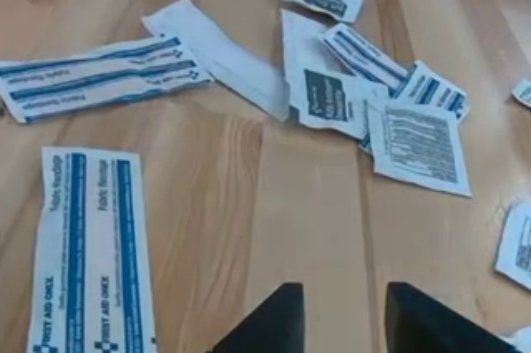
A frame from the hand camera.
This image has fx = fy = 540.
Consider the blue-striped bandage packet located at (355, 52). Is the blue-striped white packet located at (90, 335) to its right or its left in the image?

left

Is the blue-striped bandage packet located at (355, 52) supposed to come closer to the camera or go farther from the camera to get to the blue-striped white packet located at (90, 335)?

closer

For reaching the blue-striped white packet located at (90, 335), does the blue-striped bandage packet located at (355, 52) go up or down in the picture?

down

